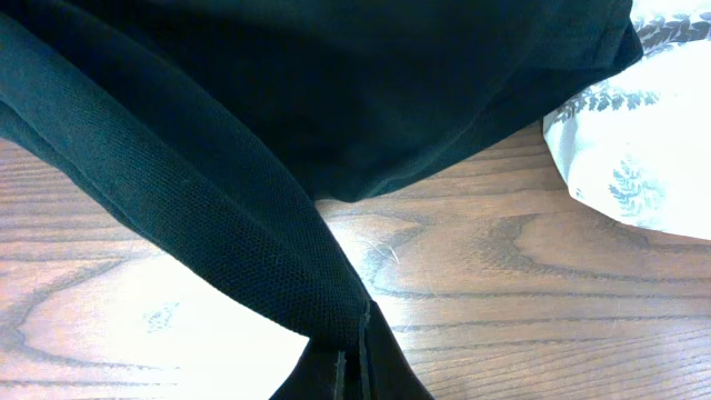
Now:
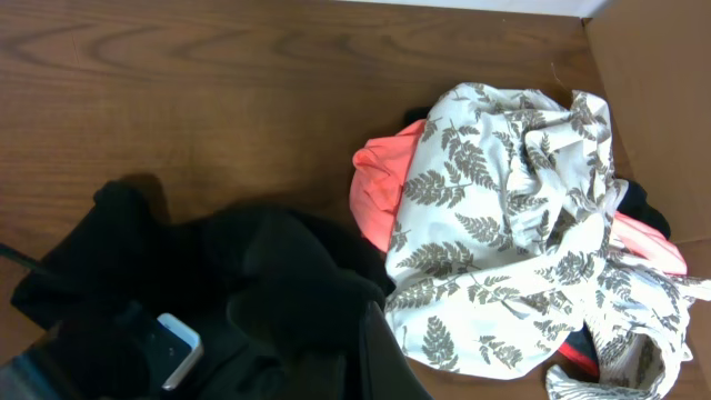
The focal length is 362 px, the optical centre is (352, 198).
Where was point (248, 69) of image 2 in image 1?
out of view
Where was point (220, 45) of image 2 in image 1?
out of view
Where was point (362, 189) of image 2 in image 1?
out of view
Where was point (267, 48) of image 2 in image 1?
out of view
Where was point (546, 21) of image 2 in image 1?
out of view
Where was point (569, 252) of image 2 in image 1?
out of view
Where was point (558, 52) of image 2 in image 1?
out of view
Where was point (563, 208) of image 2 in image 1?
out of view
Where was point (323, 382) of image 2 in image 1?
on the gripper
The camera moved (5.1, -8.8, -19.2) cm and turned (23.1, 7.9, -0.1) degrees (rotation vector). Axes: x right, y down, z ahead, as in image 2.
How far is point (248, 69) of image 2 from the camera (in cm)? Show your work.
Match in image 1: out of view, so can't triangulate
Depth ≈ 50.4 cm
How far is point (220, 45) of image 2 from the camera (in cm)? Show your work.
Match in image 1: out of view, so can't triangulate
Depth ≈ 50.6 cm
